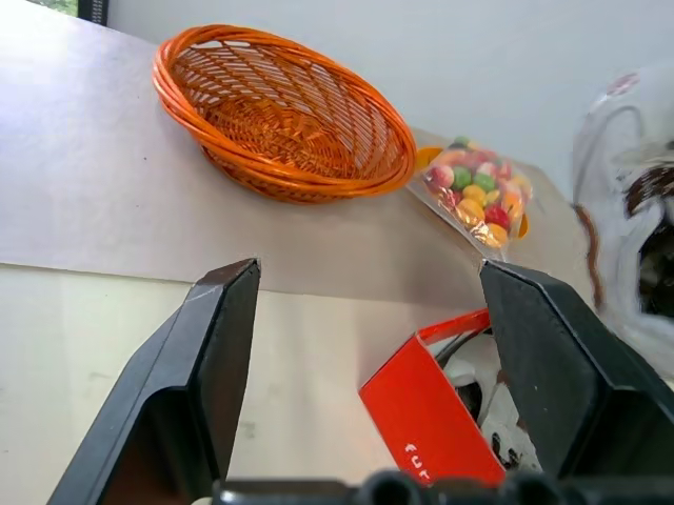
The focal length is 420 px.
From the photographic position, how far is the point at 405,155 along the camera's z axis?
0.399 metres

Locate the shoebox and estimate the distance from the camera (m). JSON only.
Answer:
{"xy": [433, 422], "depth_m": 0.224}

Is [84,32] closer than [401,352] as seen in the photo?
No

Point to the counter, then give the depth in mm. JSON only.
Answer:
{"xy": [96, 180], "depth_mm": 286}

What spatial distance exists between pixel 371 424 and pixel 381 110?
1.003 feet

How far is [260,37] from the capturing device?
0.382 meters

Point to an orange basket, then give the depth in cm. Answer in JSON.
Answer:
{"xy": [283, 110], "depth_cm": 42.3}

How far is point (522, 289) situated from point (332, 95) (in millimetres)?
388

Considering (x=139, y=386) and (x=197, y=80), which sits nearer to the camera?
(x=139, y=386)

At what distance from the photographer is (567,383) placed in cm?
6.8

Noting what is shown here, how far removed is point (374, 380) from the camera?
0.259 meters

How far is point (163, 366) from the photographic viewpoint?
62 millimetres

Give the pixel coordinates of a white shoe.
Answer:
(627, 209)

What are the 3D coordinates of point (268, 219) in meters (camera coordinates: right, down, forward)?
(-0.056, -0.028, 0.334)

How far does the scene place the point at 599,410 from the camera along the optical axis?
2.42 inches

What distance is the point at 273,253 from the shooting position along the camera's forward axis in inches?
12.35

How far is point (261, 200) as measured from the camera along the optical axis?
342 mm

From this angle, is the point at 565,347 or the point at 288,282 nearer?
the point at 565,347

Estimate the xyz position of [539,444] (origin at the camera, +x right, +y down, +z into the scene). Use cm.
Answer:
(3.7, 3.5, 7.5)

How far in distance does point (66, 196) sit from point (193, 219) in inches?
3.14

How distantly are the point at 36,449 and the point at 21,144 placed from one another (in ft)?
0.669
